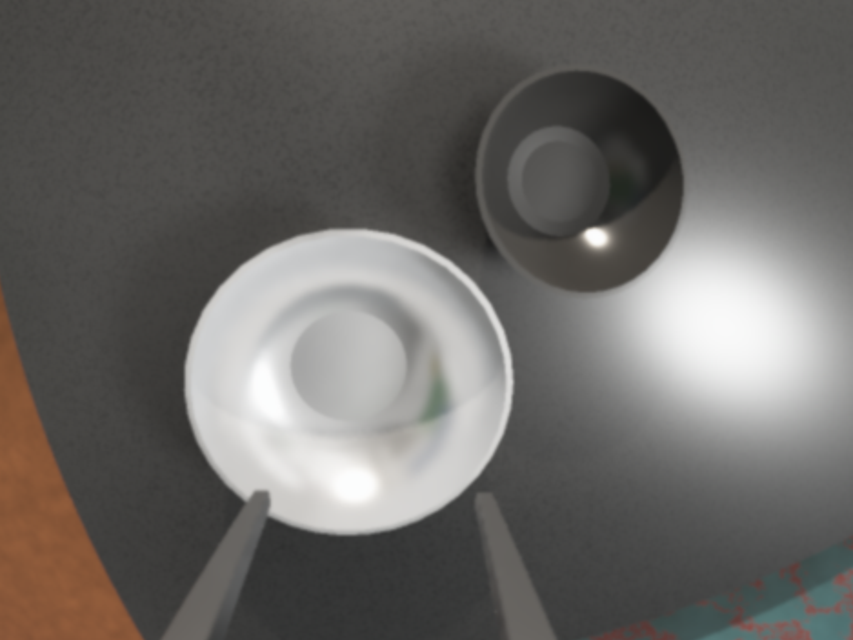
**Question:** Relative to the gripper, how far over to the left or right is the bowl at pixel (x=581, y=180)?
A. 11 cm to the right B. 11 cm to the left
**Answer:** A. 11 cm to the right

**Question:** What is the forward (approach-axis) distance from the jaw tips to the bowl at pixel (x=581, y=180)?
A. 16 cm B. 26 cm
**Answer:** A. 16 cm

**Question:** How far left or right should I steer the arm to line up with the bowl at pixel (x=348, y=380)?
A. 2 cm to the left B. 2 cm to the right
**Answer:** A. 2 cm to the left

